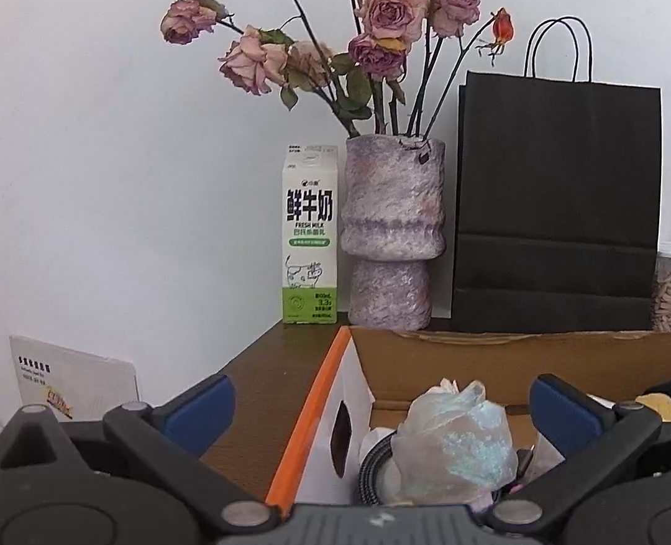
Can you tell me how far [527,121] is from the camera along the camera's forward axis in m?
0.499

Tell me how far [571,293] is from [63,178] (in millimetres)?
909

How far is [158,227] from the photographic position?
76.3cm

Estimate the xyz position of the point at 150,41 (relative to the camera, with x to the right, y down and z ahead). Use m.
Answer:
(-0.340, -0.405, 0.708)

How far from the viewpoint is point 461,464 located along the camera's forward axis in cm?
20.2

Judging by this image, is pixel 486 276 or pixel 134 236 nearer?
pixel 486 276

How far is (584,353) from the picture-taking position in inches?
13.30

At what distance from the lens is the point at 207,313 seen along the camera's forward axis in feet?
2.512

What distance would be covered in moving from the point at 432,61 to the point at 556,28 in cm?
23.3

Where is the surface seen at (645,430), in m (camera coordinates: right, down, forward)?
(0.061, 0.032, 0.073)

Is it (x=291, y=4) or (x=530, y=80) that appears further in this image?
(x=291, y=4)

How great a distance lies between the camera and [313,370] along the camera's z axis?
0.467m

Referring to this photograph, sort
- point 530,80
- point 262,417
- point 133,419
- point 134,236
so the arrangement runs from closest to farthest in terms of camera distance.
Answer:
point 133,419 → point 262,417 → point 530,80 → point 134,236

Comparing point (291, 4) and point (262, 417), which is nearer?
point (262, 417)

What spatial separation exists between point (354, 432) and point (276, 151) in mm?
499

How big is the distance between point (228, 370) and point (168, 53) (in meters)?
0.564

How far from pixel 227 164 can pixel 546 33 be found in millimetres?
521

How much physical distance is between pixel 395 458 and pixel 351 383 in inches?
3.95

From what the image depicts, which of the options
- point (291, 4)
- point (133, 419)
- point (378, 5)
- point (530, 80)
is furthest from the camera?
point (291, 4)

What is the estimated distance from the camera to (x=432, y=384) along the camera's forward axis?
1.190ft

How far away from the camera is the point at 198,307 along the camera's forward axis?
30.26 inches

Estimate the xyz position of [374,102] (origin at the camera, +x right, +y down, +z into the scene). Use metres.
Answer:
(0.043, -0.197, 0.514)

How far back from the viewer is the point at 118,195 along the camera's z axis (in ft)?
2.540
